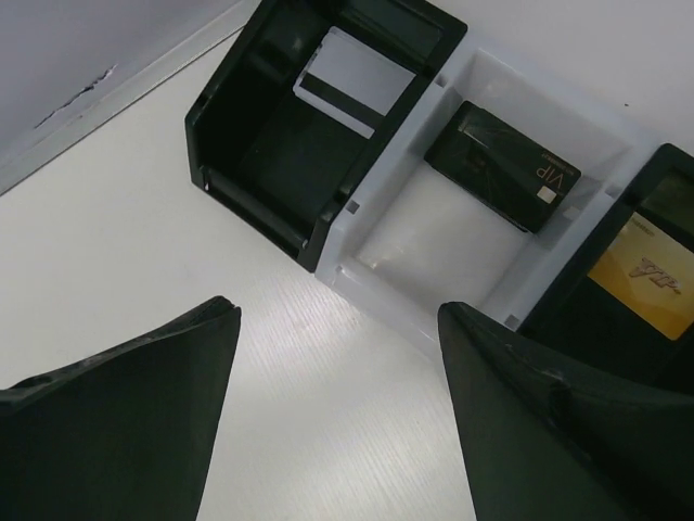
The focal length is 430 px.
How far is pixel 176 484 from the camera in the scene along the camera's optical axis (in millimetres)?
94

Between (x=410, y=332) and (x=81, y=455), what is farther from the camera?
(x=410, y=332)

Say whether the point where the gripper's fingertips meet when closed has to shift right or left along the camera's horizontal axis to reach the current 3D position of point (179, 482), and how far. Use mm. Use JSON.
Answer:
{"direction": "left", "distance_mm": 37}

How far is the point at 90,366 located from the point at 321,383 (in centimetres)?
27.1

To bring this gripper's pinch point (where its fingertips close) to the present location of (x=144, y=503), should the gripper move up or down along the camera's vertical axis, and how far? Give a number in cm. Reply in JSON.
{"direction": "down", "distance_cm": 2.8}

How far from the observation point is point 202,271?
357 mm

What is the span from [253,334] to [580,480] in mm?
310

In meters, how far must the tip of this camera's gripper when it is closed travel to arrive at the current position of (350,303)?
0.16

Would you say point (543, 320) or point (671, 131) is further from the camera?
point (671, 131)

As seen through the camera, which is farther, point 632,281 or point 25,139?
point 25,139

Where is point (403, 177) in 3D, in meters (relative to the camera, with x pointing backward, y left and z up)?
(-0.303, -0.041, 0.061)

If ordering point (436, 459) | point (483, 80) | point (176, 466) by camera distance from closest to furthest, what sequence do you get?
point (176, 466), point (483, 80), point (436, 459)

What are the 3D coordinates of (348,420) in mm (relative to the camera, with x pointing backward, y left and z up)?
(-335, -1, -126)

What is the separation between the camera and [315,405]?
1.116 ft

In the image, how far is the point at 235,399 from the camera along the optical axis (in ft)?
1.15

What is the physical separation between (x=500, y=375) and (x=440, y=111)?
0.705 feet

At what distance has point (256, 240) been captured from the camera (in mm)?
351

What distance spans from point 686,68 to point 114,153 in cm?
46.8

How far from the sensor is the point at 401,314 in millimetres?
288

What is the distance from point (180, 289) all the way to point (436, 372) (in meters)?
0.22

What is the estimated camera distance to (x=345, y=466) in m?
0.34

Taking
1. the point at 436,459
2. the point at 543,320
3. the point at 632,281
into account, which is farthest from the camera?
the point at 436,459

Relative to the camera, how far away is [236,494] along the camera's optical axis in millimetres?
348

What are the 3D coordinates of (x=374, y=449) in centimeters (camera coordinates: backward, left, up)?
(-33.2, -2.1, -14.8)

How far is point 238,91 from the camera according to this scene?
289mm

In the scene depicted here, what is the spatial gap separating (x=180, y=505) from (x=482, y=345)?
0.08 m

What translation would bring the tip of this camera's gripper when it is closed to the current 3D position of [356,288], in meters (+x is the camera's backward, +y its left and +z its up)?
(-0.145, -0.008, 0.001)
